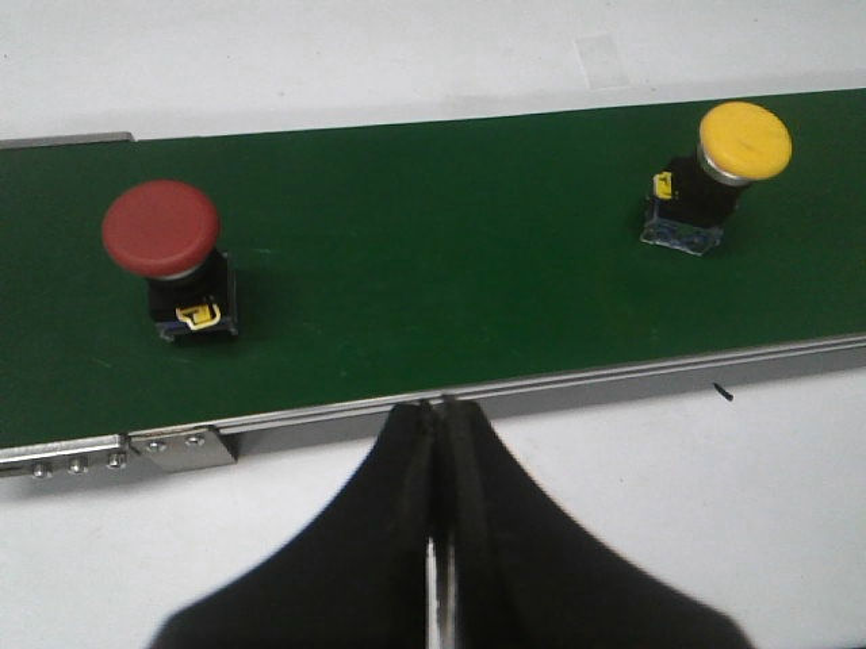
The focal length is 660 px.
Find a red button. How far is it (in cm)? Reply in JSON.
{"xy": [160, 226], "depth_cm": 23.7}
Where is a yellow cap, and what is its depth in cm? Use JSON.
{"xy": [744, 138], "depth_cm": 28.2}
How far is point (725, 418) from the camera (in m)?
0.373
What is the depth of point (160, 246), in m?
0.233
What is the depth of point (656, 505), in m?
0.349
